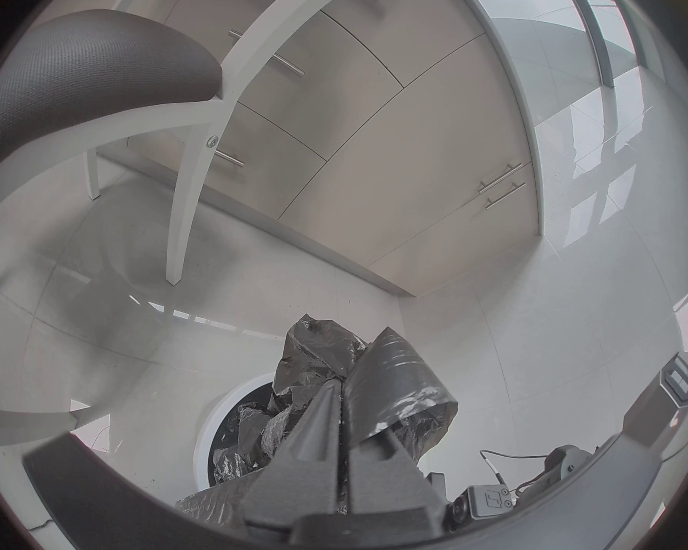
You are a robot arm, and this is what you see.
Could you check if the surface at x=199, y=362 is closer to the camera than 0.8 m? Write 1 for yes and 0 for no. -> 1
Is it more than 0.8 m from the camera to the surface at x=254, y=289? Write 1 for yes and 0 for no. -> 0
Quick one: the surface at x=293, y=176 nearer the lens than the surface at x=476, y=237? Write 1 for yes and 0 for no. -> 1
Measure the surface at x=293, y=176 to the surface at x=215, y=165, straight line. Answer in m. -> 0.188
Give me the range from the camera to the surface at x=155, y=306. Answer in m. -> 0.316
